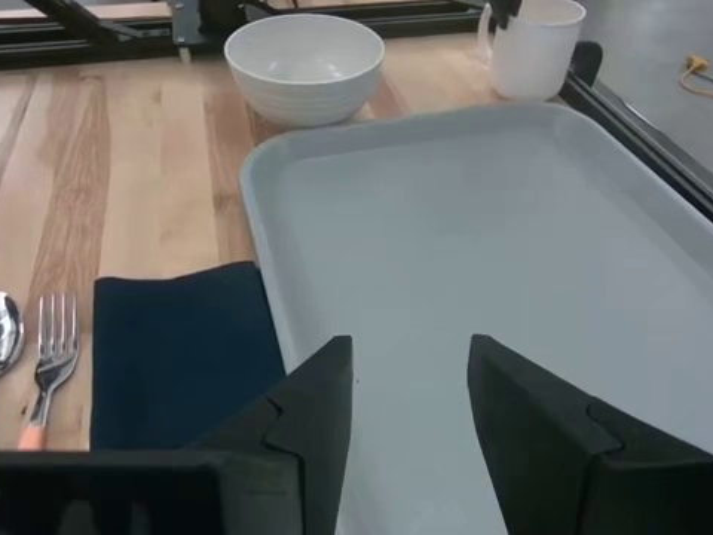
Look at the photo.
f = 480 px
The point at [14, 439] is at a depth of 28 cm.
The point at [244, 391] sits 29 cm from the camera.
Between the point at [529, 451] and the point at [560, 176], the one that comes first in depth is the point at [529, 451].
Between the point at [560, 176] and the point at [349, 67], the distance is 24 cm.
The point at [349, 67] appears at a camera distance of 52 cm.
